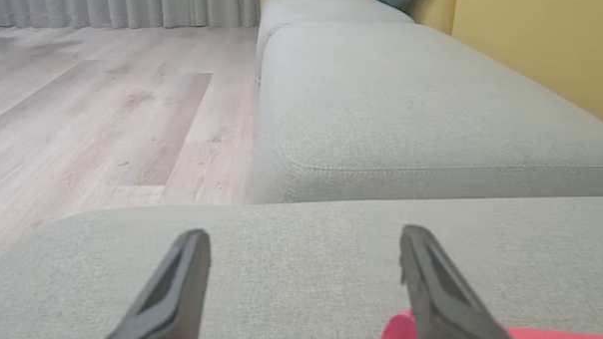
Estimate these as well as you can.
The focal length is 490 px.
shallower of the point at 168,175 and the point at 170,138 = the point at 168,175
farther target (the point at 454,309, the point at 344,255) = the point at 344,255
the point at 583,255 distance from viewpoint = 37.2 cm
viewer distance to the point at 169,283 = 9.1 cm
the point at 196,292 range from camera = 9.0 cm
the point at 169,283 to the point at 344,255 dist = 29.7 cm
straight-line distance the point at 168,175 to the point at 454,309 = 134.9 cm
